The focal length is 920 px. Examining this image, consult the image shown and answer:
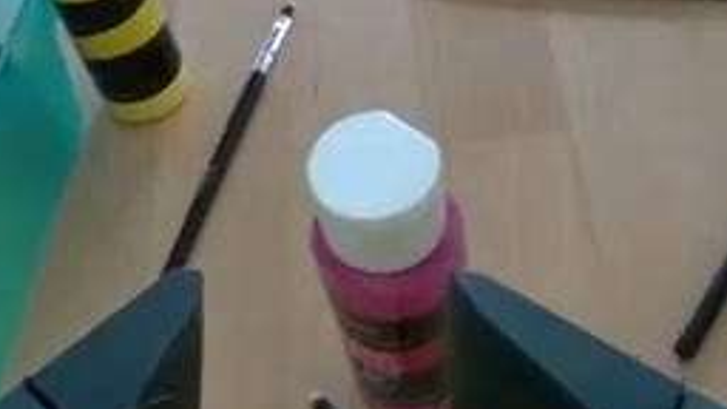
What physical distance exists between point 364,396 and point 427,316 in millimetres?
55

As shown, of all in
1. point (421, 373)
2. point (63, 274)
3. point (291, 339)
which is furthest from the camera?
point (63, 274)

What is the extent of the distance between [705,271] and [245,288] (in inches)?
5.25

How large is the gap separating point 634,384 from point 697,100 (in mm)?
249

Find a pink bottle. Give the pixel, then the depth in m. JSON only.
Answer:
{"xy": [384, 262], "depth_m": 0.192}

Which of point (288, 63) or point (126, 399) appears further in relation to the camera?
point (288, 63)

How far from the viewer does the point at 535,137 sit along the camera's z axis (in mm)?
309

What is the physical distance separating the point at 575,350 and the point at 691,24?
0.881ft

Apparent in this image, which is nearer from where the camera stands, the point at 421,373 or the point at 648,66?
the point at 421,373

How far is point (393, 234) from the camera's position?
7.30 inches

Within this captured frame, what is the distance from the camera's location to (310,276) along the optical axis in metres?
0.289

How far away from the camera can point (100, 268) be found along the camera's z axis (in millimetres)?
300

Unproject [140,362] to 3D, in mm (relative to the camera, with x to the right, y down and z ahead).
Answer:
(-19, 14, 78)

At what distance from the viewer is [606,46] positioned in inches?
12.86

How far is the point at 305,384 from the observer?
26.9 centimetres

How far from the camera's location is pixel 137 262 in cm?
30.0

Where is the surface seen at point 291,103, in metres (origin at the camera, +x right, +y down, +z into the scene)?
(-0.027, -0.037, 0.331)

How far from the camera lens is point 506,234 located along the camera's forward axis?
0.289 meters
